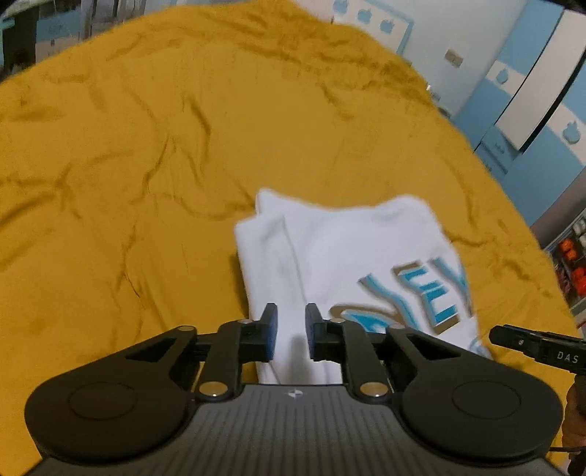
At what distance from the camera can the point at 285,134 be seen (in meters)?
0.414

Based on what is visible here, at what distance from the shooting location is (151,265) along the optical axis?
0.196m

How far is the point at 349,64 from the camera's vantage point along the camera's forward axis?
912 millimetres

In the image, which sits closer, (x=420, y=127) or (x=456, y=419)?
(x=456, y=419)

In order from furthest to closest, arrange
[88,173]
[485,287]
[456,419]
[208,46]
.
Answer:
[208,46], [485,287], [88,173], [456,419]

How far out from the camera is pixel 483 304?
0.295 metres

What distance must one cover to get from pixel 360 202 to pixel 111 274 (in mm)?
309

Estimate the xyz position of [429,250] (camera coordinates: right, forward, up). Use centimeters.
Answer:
(16.1, 28.8, -0.6)

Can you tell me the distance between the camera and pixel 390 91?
3.000 feet

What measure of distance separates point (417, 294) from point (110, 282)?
0.865 feet

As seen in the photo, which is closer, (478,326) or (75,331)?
(75,331)

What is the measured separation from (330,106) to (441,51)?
5.699 ft

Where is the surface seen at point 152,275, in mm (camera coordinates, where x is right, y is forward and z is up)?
(-108, 190, -24)

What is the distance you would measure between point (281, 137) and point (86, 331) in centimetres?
37.2

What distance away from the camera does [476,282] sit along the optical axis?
12.74 inches

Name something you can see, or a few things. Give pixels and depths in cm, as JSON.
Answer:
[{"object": "yellow bed cover", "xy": [147, 165], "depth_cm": 27.3}]

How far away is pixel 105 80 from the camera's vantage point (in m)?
0.362

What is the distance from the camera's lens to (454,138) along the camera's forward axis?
84.0cm
